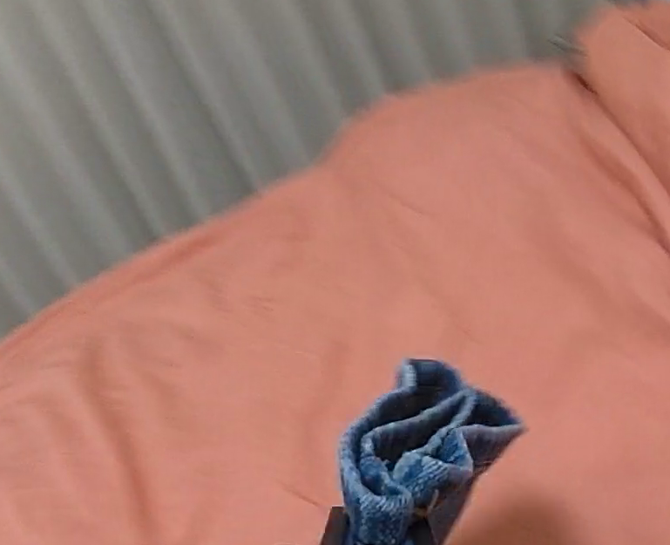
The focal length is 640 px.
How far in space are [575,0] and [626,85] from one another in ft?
3.612

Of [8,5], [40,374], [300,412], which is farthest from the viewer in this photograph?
[8,5]

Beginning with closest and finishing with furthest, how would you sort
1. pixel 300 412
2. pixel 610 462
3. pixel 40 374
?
1. pixel 610 462
2. pixel 300 412
3. pixel 40 374

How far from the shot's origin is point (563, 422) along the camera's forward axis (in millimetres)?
370

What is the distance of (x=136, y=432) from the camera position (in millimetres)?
563

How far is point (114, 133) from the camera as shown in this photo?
1371 millimetres

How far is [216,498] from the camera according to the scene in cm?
44.8

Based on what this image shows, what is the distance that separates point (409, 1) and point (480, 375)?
120.5 cm

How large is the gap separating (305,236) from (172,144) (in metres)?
0.808

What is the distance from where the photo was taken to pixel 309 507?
404mm

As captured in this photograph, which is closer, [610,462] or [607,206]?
[610,462]

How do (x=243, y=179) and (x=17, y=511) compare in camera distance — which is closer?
(x=17, y=511)

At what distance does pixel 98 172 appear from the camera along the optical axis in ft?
4.558

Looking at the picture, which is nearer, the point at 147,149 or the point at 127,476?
the point at 127,476

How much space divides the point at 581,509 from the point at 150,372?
46.5 centimetres

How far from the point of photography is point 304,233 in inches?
28.51

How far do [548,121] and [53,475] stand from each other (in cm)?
61.0

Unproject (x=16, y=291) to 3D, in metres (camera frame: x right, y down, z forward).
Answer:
(-0.762, 0.023, 1.434)

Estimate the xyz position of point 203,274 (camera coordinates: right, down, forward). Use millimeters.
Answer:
(-159, 0, 782)

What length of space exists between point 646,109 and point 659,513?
1.228ft

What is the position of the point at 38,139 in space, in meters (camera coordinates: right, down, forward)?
(-0.659, -0.314, 1.336)

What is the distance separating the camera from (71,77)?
4.300 ft

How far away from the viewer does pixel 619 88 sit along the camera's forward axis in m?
0.576
